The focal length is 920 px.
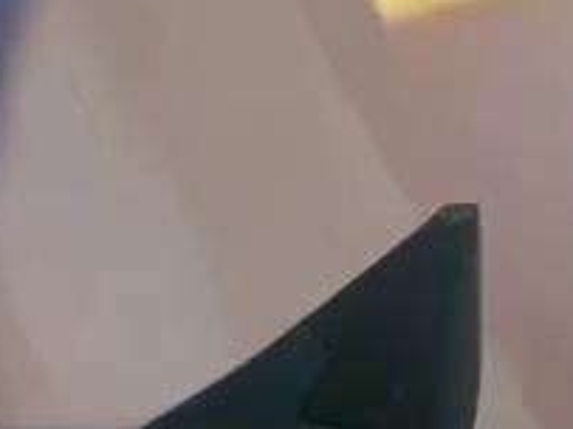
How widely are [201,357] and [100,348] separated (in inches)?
1.01

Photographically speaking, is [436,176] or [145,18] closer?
[436,176]

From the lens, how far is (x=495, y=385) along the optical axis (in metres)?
0.188

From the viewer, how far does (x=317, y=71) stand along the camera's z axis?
212mm

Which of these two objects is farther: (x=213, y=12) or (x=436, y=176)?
(x=213, y=12)

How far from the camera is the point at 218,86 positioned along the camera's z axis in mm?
223

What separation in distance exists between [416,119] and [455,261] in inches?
4.58

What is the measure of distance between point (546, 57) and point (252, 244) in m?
0.077

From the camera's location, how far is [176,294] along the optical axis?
222mm

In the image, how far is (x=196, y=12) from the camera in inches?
8.95

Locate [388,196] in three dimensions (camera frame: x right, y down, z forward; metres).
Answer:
(0.022, -0.004, 0.202)

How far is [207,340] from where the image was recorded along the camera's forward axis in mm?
217

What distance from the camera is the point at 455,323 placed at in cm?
8.3

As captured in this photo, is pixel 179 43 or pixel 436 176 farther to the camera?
pixel 179 43

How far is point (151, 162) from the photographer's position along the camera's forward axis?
22.8cm

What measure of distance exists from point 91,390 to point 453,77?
10.8 centimetres

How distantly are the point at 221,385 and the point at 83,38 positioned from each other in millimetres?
184

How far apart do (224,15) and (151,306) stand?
6.9cm

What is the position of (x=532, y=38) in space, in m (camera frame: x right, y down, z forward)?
(0.052, -0.038, 0.190)

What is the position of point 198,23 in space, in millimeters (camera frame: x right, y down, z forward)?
(-20, -46, 227)

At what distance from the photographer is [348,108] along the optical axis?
0.208 meters
